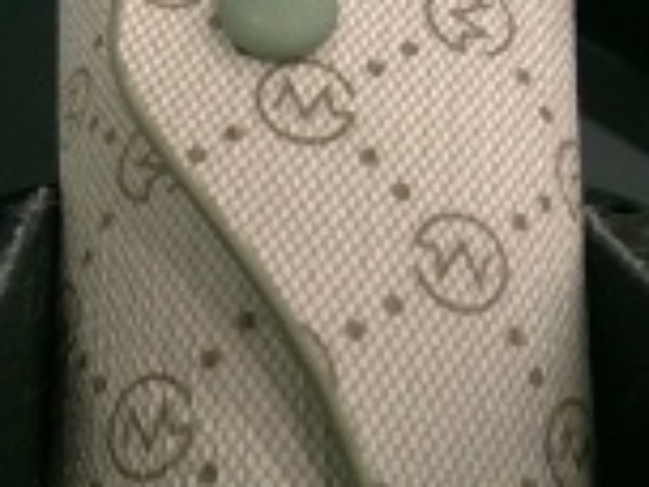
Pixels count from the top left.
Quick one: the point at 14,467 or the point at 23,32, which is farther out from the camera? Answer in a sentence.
I'd go with the point at 23,32.
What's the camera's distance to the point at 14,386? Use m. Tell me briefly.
0.080 m.
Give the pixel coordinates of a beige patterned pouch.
322,331
